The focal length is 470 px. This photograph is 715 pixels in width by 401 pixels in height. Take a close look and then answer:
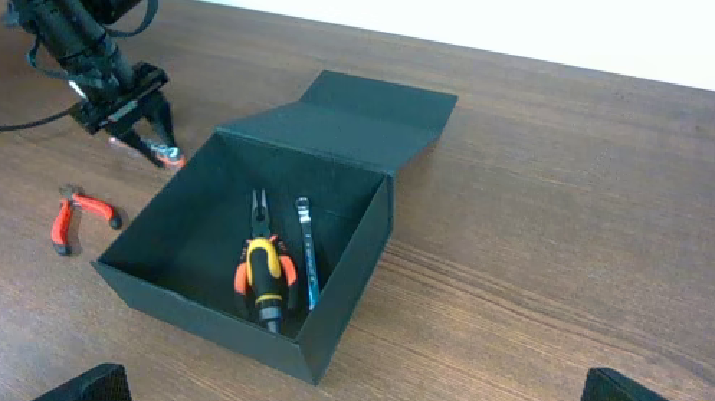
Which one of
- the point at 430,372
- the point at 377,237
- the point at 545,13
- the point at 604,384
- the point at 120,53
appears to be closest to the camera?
the point at 604,384

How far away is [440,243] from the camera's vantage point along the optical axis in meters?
0.474

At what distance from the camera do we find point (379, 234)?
17.41 inches

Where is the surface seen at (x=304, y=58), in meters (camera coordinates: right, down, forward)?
(-0.082, -0.218, 0.724)

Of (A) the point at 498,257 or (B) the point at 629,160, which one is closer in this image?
(A) the point at 498,257

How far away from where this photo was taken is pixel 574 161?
0.540 metres

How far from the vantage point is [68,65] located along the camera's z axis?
18.27 inches

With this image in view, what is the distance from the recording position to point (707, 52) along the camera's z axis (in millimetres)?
592

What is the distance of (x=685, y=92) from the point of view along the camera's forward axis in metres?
0.612

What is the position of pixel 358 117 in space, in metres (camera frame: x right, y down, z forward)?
(0.002, -0.108, 0.615)

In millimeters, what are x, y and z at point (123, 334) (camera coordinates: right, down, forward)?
(-219, 125, 428)

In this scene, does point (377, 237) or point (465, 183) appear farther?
point (465, 183)

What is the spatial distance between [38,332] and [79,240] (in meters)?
0.110

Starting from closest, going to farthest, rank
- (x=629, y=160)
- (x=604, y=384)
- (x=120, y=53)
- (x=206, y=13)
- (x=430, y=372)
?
(x=604, y=384), (x=430, y=372), (x=120, y=53), (x=629, y=160), (x=206, y=13)

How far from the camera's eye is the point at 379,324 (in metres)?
0.419

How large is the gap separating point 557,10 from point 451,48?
0.154 meters

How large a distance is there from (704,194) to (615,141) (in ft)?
0.359

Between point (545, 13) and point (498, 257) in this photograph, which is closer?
point (498, 257)

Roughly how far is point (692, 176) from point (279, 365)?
483 millimetres

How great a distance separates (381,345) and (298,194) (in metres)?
0.192

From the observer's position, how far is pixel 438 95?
640mm

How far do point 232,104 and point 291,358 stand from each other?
1.370 feet

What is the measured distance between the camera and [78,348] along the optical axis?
0.421 meters
